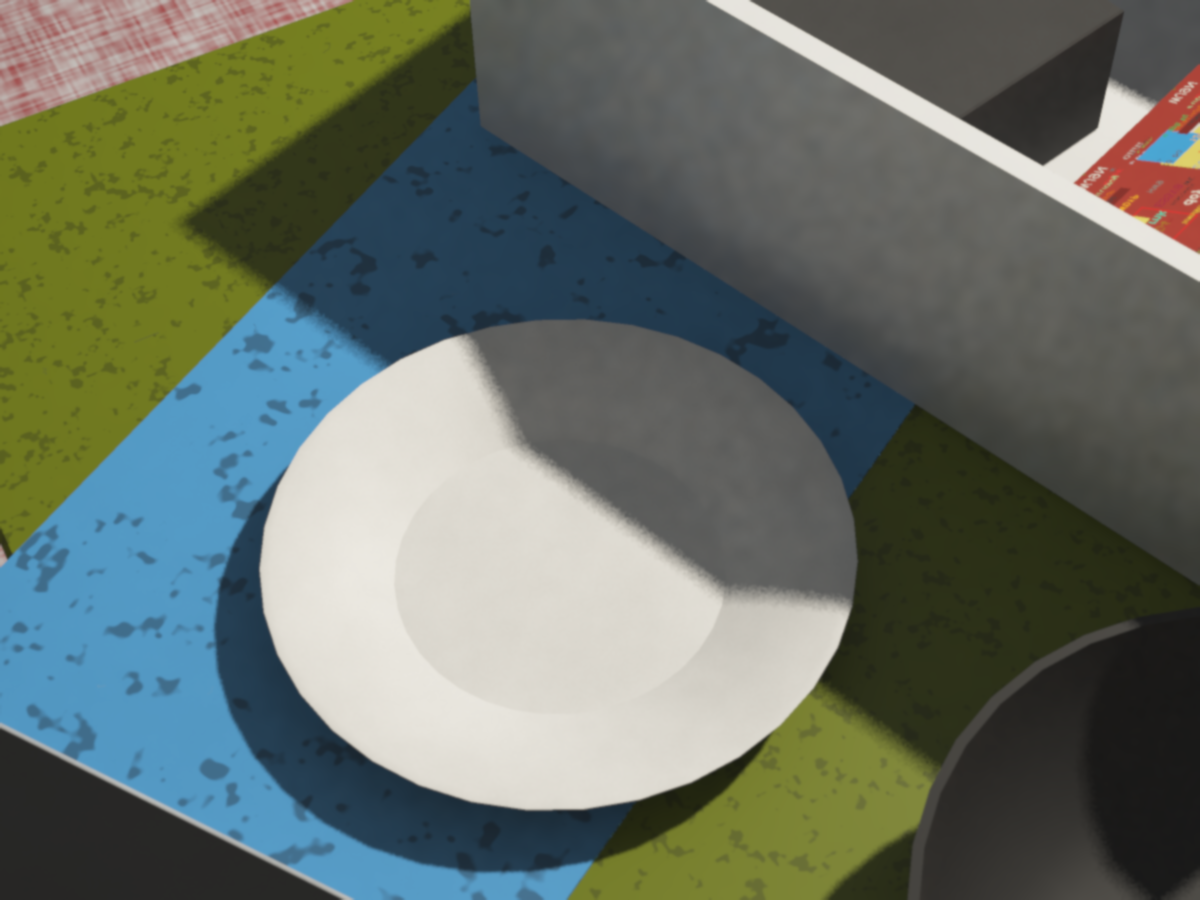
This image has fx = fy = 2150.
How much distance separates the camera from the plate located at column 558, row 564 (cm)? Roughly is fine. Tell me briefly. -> I'd estimate 67 cm.
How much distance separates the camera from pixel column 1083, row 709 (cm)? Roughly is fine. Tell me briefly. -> I'd estimate 61 cm.
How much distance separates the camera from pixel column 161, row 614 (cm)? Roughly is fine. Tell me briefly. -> I'd estimate 67 cm.
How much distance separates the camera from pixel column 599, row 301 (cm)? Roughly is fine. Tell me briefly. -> I'd estimate 74 cm.
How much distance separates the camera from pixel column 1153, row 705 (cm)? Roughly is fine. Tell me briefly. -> I'd estimate 61 cm.
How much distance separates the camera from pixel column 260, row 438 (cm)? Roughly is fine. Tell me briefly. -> I'd estimate 71 cm.
